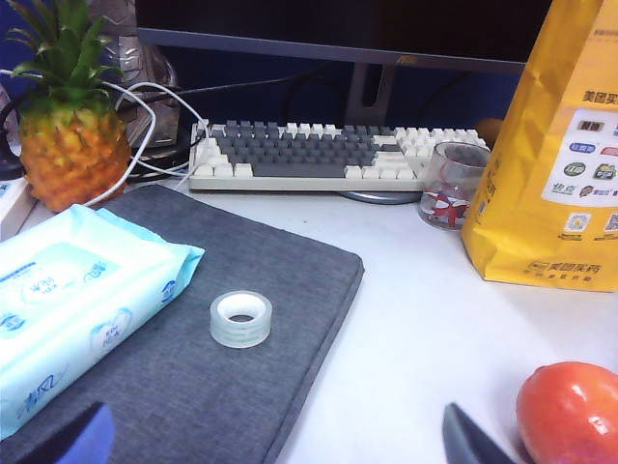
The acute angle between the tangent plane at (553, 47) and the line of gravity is 1 degree.
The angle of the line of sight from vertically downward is 57 degrees.
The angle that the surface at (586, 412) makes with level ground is 40 degrees.
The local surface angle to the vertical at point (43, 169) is 7 degrees.
